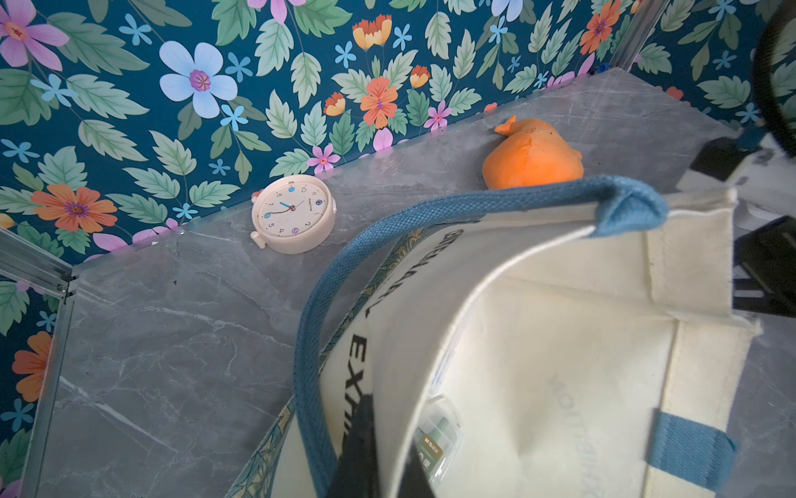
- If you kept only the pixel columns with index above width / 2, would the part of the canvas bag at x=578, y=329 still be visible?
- Yes.
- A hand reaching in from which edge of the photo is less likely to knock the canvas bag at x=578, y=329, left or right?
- Left.
